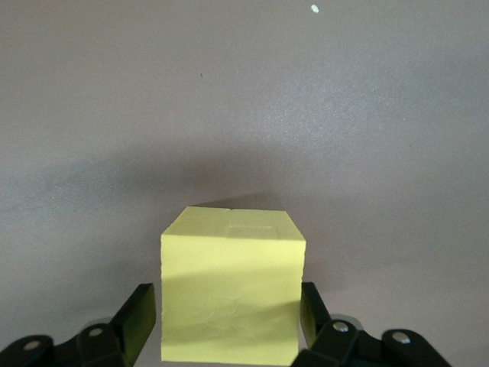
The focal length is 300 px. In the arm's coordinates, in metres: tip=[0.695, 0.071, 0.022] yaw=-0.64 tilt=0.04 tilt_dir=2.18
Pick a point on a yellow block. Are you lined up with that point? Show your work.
Yellow block: pixel (231, 287)
Spot straight below the gripper: (226, 292)
Gap right in the image: about 0.006 m
Gap up in the image: about 0.019 m
Image right, in the arm's axes = (cos(yaw), sin(yaw)) = (cos(-0.64), sin(-0.64)) = (0.802, -0.597)
Image up, in the arm's axes = (-sin(yaw), cos(yaw)) = (0.597, 0.802)
Move = gap right * image right + gap up * image up = 0.006 * (0.802, -0.597) + 0.019 * (0.597, 0.802) = (0.016, 0.012) m
New position = tip + move = (0.695, 0.071) + (0.016, 0.012) = (0.711, 0.083) m
Length of the move = sqrt(0.016^2 + 0.012^2) = 0.02000 m
Lined up (within 0.02 m)? 0.02000 >= 0.02, so no
